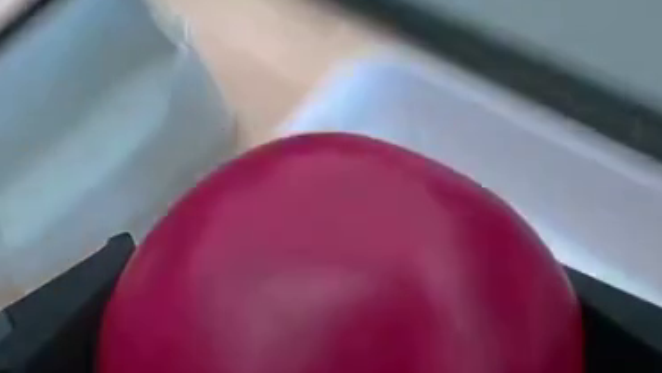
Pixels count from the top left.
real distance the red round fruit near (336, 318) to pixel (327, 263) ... 0.2 inches
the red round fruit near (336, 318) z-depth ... 2.4 inches
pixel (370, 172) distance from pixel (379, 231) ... 0.4 inches
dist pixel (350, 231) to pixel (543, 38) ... 58.8 inches
